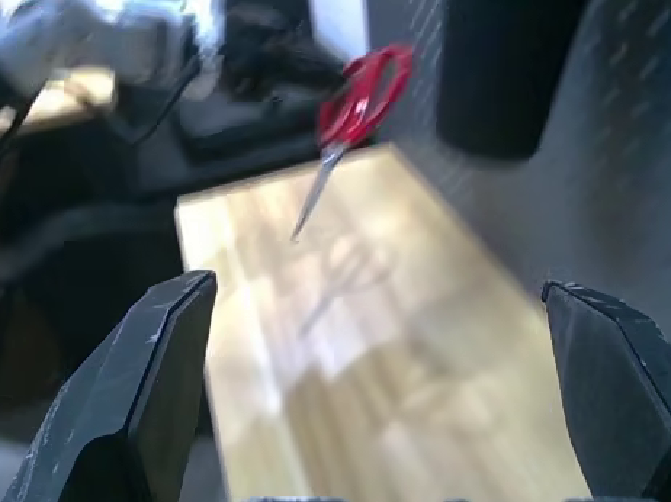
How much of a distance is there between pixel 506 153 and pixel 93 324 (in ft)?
2.921

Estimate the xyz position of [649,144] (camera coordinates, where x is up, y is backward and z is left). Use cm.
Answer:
(6.1, -32.8, -18.0)

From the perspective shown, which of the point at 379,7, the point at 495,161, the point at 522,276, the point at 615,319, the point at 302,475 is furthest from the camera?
the point at 379,7

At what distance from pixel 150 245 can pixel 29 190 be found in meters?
0.190

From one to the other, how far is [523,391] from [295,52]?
30.2cm

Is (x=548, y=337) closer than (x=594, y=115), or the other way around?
(x=594, y=115)

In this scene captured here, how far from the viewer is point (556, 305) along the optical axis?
11.5 cm

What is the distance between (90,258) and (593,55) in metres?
0.801

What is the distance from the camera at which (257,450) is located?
41.9 cm

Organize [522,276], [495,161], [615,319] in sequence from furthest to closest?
1. [522,276]
2. [495,161]
3. [615,319]

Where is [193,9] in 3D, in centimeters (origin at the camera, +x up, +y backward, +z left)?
(15.6, -37.0, 9.1)

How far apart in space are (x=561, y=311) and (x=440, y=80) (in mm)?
225

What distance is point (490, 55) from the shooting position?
28.0cm

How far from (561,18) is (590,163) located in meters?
0.142

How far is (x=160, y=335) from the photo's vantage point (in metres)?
0.096

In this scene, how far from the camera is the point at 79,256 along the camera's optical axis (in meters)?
0.913

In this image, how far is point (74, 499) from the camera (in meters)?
0.071

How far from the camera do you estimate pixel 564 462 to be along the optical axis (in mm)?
388

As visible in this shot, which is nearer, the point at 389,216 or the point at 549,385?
the point at 549,385

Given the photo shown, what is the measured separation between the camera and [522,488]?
1.234ft

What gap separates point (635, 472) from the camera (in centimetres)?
8.4

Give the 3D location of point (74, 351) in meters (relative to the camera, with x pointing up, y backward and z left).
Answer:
(-0.186, -1.047, 0.480)
